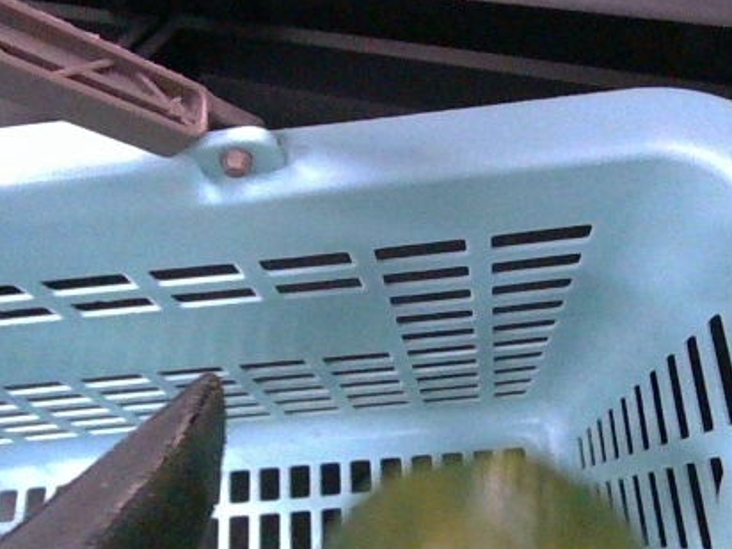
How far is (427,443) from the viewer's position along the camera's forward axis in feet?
1.092

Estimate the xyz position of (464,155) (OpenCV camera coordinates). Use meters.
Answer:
(0.022, -0.026, 0.155)

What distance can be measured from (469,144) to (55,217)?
0.317 feet

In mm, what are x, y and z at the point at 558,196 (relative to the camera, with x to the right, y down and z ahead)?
(46, -19, 164)

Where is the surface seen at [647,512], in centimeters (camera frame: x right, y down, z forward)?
(9.7, 8.2, 23.9)

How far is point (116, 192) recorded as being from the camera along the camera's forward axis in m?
0.161

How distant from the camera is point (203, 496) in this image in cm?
9.5

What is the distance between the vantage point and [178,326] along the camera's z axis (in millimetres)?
217

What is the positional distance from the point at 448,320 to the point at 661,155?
9.4 cm

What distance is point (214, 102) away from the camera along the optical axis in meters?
0.145

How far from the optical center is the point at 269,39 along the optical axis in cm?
79.7

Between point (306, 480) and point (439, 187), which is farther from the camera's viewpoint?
point (306, 480)

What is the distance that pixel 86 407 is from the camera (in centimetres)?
29.4

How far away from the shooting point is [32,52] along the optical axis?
4.85 inches

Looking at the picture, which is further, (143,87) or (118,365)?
(118,365)

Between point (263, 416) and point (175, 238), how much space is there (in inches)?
6.58

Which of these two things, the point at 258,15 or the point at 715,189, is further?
the point at 258,15

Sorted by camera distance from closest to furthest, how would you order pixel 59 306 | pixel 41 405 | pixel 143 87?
pixel 143 87 < pixel 59 306 < pixel 41 405

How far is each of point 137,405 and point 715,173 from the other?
0.762ft

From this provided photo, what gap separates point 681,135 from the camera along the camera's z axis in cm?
15.5

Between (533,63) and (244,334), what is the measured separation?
544mm

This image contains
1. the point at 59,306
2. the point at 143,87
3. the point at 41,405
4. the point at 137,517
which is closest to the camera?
the point at 137,517

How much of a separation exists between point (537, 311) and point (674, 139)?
8.5 cm
